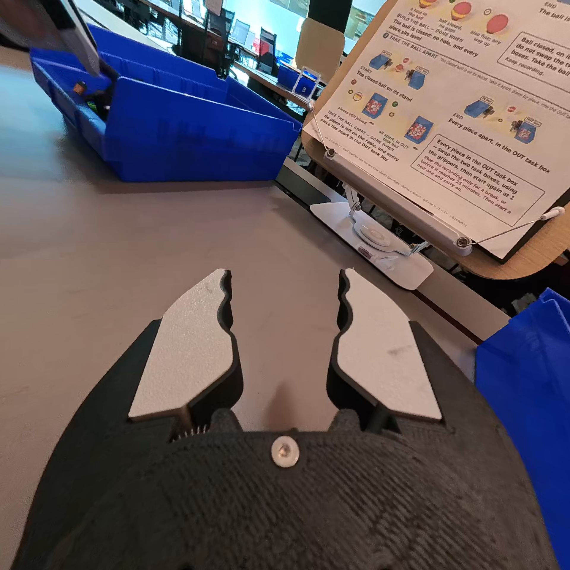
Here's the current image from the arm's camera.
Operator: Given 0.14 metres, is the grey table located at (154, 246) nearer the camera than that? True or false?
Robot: False.
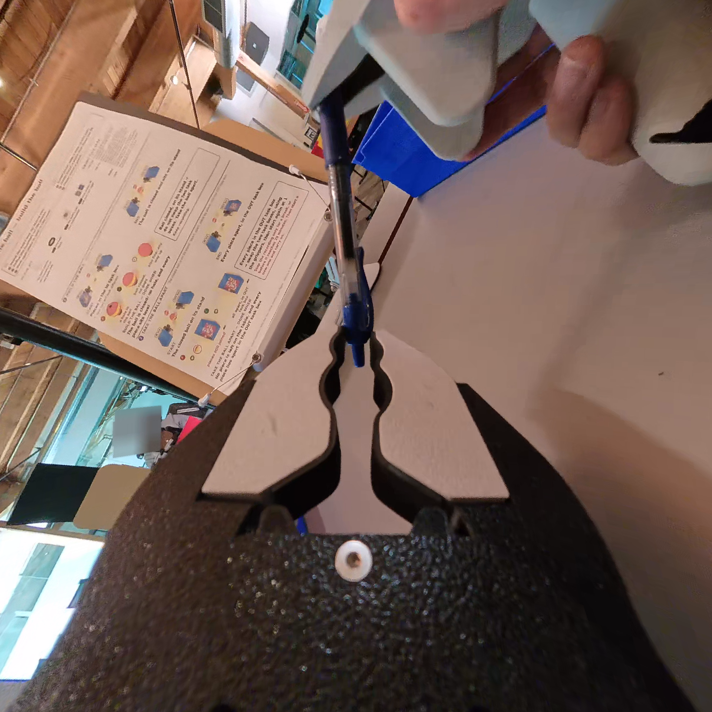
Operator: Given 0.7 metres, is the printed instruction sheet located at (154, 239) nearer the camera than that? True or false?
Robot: True.
